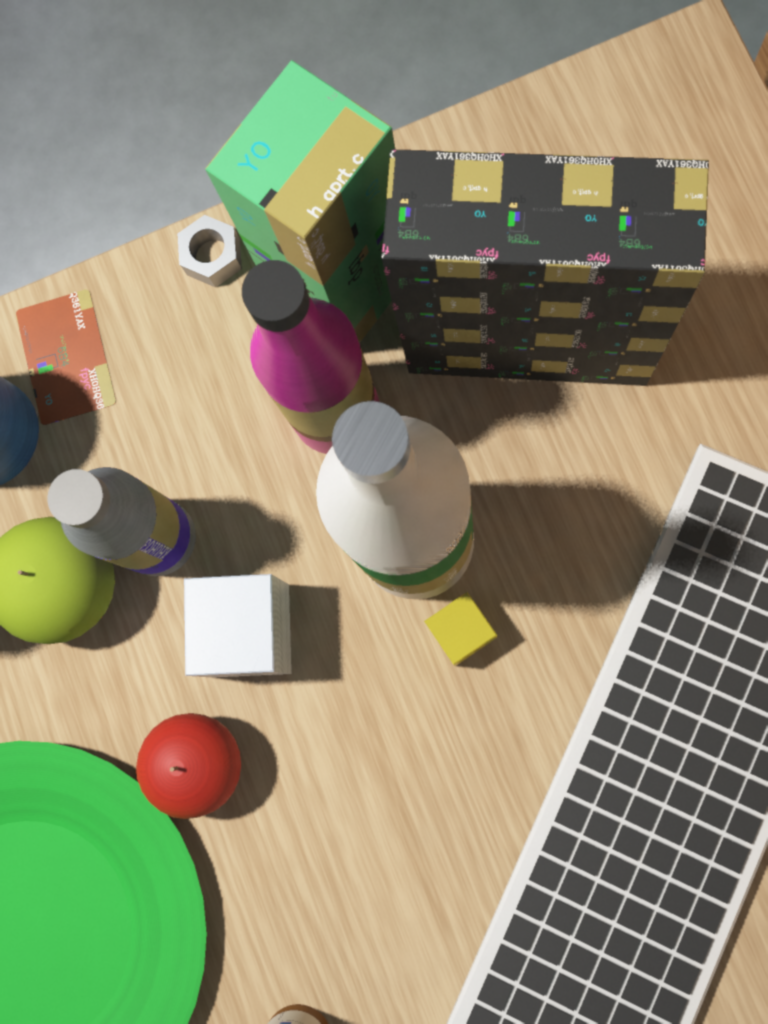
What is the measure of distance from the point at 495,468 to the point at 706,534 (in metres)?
0.140

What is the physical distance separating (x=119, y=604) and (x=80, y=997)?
0.246 m

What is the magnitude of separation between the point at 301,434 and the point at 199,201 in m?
1.067

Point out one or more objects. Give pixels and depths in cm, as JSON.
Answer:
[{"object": "block", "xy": [237, 626], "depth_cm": 68.3}]

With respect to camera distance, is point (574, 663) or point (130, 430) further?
point (130, 430)

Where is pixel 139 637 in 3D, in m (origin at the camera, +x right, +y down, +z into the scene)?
(-0.161, 0.083, 0.752)

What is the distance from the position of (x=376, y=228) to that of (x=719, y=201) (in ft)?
0.846

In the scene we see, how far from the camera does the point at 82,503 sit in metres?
0.607

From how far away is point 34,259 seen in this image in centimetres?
169.2

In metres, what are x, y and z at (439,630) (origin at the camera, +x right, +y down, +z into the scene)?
(0.034, 0.073, 0.704)

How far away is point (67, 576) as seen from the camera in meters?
0.693

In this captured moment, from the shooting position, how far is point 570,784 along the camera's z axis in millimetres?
697

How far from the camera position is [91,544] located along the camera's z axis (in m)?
0.640

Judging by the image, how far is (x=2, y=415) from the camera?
72.2cm

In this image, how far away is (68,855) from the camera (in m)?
0.730

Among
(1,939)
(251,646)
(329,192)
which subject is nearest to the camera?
(329,192)

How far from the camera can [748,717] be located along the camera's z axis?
2.279 ft

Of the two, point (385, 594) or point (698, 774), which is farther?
point (385, 594)
